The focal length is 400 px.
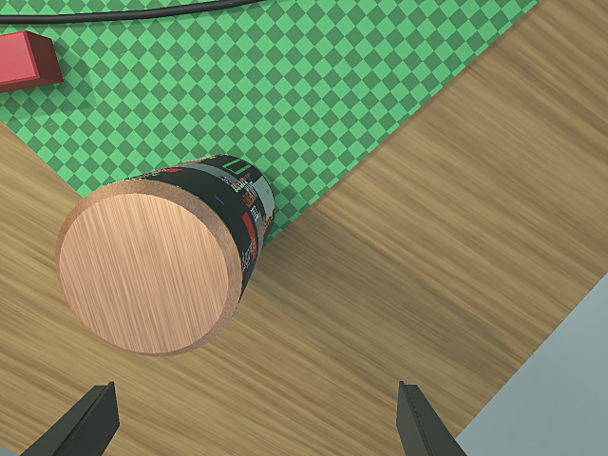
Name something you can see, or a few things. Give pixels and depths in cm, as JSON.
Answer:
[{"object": "can", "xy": [165, 254], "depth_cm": 13.3}]

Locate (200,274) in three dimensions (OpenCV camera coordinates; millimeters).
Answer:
(-35, 16, 134)

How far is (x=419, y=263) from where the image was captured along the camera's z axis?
262 millimetres

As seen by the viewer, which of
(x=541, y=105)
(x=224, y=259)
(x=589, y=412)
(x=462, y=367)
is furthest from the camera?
(x=589, y=412)

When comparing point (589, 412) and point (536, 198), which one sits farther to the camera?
point (589, 412)

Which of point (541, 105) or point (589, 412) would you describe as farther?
point (589, 412)

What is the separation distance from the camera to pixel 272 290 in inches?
10.62

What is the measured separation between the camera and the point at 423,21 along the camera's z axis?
0.223 m

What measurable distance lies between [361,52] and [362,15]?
0.063 ft

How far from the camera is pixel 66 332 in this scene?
0.928 feet

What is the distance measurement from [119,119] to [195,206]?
0.484 ft

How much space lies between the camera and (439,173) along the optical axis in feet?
0.809

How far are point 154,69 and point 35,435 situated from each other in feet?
0.947

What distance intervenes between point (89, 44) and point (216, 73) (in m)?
0.075

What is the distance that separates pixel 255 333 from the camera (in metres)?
0.278

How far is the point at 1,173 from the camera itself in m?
0.255

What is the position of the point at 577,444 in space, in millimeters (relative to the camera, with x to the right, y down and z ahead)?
(781, 618, 1137)

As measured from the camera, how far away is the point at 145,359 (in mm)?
286
